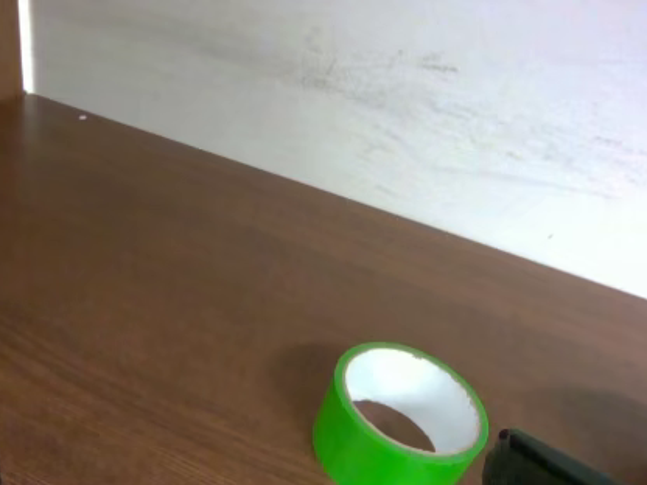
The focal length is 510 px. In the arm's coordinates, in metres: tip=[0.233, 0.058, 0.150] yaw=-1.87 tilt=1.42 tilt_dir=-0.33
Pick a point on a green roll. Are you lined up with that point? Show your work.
Green roll: at (395, 476)
Going straight down, the gripper lands: below the picture
Error right in the picture ≈ 0.105 m
Error up in the picture ≈ 0.098 m
Picture right, in the arm's axes = (cos(yaw), sin(yaw)) = (cos(-1.87), sin(-1.87)) = (-0.295, -0.956)
Picture up, in the arm's axes = (-sin(yaw), cos(yaw)) = (0.956, -0.295)
Move = error right · picture right + error up · picture up = 0.105 · (-0.295, -0.956) + 0.098 · (0.956, -0.295) = (0.063, -0.129) m
Target = tip + move = (0.233, 0.058) + (0.063, -0.129) = (0.296, -0.071) m
Length of the move = √(0.063² + (-0.129)²) = 0.144 m
Lined up (within 0.02 m)? 0.144 ≥ 0.02, so no
